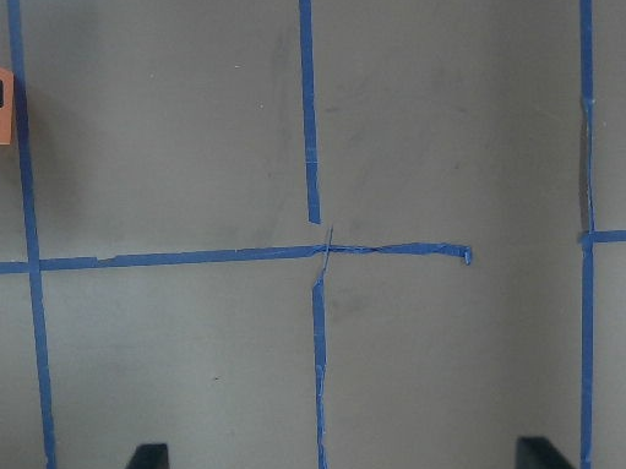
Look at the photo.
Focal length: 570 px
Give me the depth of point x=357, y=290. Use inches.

19.7

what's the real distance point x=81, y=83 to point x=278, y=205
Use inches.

7.7

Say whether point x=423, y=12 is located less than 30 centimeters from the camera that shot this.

no

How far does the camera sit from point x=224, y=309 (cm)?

49.5

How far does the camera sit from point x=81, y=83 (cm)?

47.6

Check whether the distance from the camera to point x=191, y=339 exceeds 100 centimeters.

no

